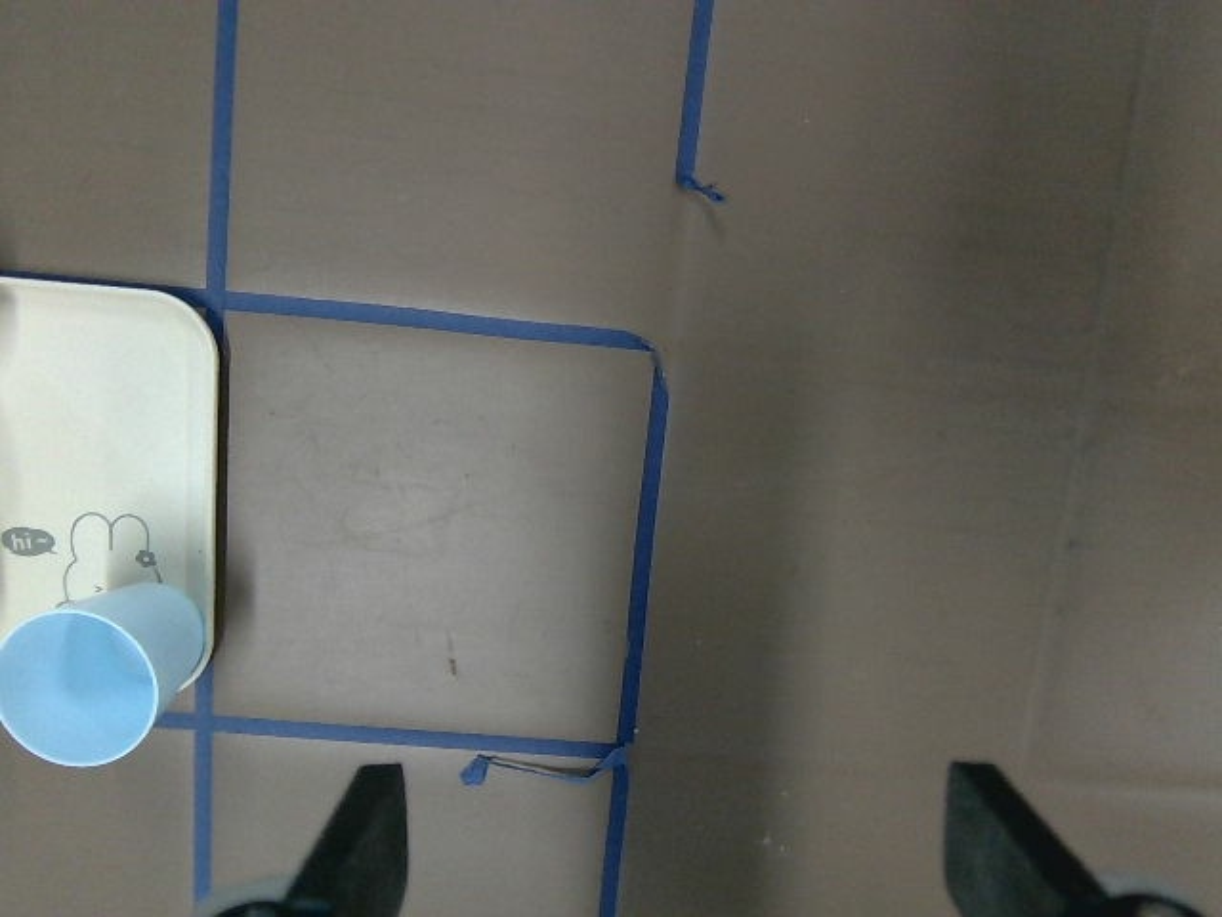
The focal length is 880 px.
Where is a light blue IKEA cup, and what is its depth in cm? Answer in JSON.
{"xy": [96, 667], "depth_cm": 44.5}
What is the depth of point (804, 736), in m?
0.524
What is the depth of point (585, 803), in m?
0.531
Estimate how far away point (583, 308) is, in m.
0.478
